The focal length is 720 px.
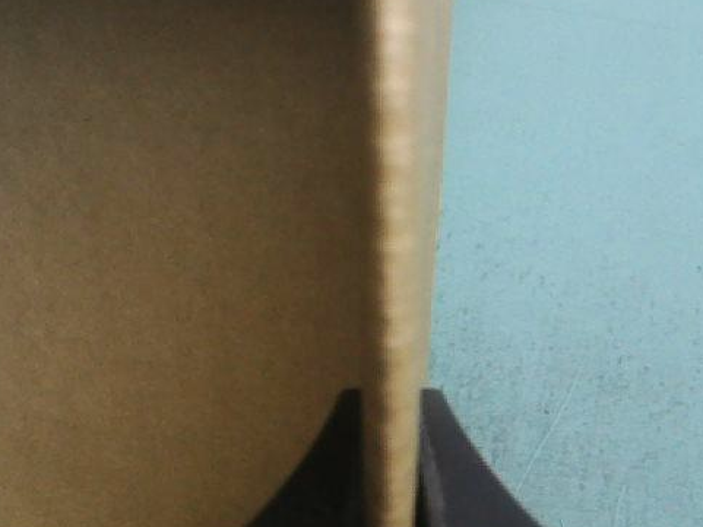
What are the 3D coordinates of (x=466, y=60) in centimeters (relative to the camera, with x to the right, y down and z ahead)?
(7.3, -12.9, 45.3)

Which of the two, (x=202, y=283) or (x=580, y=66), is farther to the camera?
(x=580, y=66)

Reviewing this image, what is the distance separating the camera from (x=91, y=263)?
0.175 meters

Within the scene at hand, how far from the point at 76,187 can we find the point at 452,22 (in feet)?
1.141

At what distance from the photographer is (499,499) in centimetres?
8.5

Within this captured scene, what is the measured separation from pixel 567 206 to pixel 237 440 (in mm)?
283

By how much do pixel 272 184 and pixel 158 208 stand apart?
0.090 ft

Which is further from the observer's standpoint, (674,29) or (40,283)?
(674,29)

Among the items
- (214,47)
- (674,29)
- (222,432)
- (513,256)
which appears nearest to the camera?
(214,47)

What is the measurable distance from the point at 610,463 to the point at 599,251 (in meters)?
0.114

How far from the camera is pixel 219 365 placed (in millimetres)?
178

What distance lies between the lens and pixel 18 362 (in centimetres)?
18.5

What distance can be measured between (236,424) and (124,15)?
99 millimetres

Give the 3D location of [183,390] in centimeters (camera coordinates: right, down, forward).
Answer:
(-4.1, 3.1, 18.1)

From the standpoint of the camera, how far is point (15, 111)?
0.168m

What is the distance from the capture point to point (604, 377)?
37.0cm

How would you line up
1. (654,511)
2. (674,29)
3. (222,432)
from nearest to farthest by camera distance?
(222,432)
(654,511)
(674,29)

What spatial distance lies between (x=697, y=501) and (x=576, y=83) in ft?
0.811

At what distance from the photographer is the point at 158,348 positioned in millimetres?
179

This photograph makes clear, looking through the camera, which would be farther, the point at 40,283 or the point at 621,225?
the point at 621,225

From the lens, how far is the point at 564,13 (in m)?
0.463

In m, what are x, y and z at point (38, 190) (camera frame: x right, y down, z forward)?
(-0.072, -0.017, 0.172)

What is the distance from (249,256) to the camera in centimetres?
17.0
